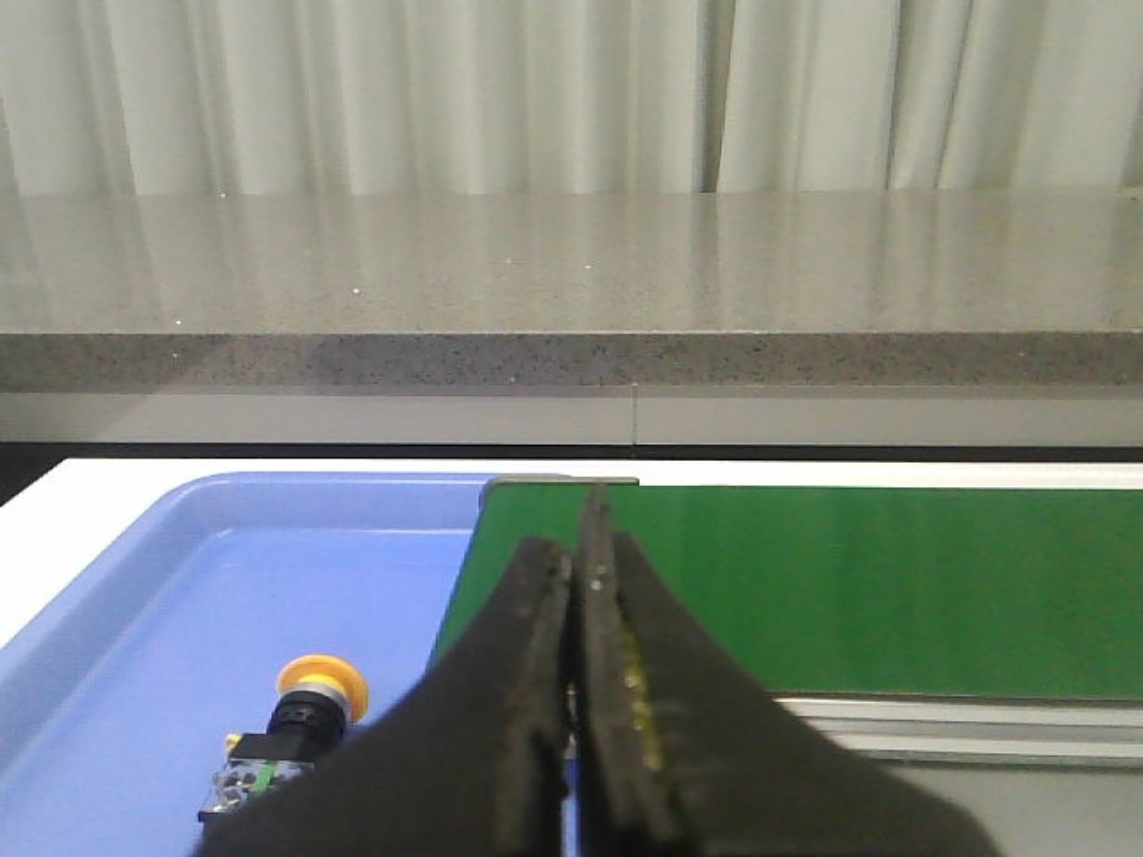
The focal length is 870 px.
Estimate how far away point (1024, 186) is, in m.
1.09
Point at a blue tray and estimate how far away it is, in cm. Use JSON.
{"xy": [161, 590], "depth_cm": 48.0}
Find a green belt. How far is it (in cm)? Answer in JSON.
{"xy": [858, 572], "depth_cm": 36.2}
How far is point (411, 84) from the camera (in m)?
1.08
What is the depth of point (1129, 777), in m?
0.30
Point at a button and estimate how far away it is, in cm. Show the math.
Location: (295, 715)
Edge pixels: (199, 817), (351, 665)
Apparent span = sqrt((351 - 199)^2 + (817 - 665)^2) = 215 px
Real span: about 8.1 cm
Depth = focal length * real span / apparent span = 870 * 8.1 / 215 = 32.8 cm
